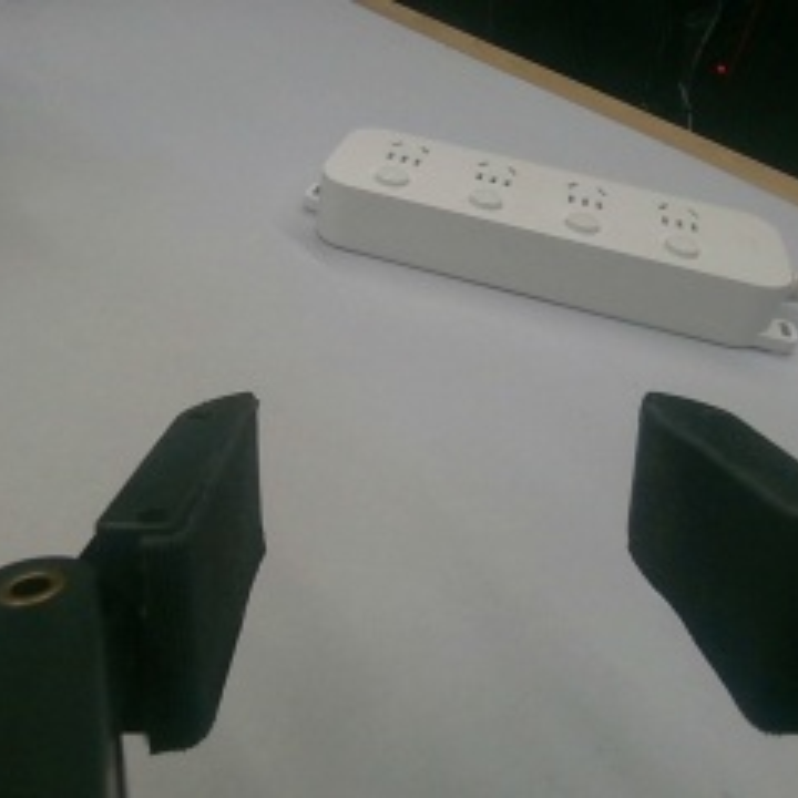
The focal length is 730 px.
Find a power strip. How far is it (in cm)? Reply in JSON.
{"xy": [666, 261], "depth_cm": 28.9}
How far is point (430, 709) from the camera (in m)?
0.174
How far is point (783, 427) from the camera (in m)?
0.272
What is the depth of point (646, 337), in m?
0.305
